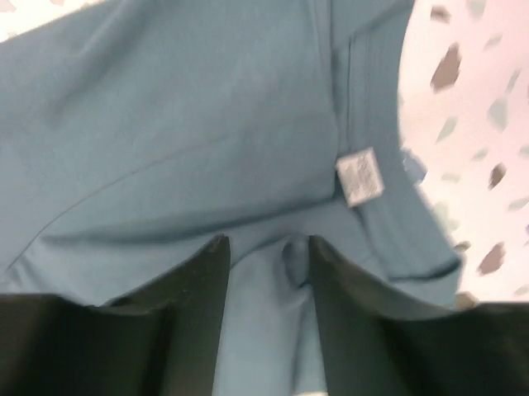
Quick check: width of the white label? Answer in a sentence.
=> Side to side, the width of the white label is about 2.1 cm.
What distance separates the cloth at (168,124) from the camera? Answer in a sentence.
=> The estimated depth of the cloth at (168,124) from the camera is 18.0 cm.
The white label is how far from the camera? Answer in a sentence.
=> In camera coordinates, the white label has a depth of 18.3 cm.
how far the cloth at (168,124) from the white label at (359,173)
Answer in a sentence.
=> distance from the cloth at (168,124) to the white label at (359,173) is roughly 11.0 cm
